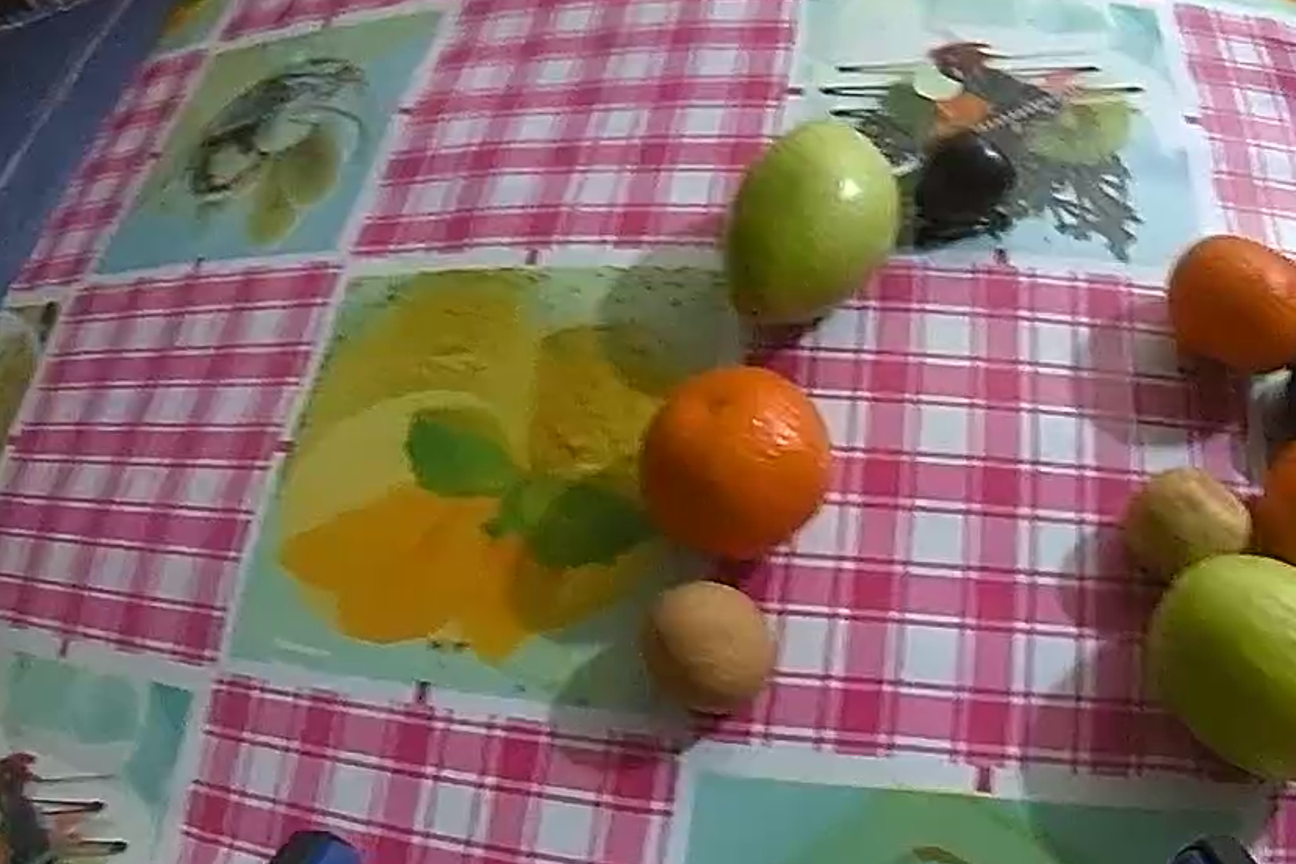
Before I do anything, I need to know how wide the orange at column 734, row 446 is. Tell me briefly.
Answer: About 38 mm, judging by the image.
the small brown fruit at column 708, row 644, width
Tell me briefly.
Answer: Best guess: 25 mm.
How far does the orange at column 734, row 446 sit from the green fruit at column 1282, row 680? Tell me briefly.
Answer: 112 mm or so.
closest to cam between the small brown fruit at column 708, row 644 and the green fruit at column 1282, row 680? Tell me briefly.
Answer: The green fruit, it seems.
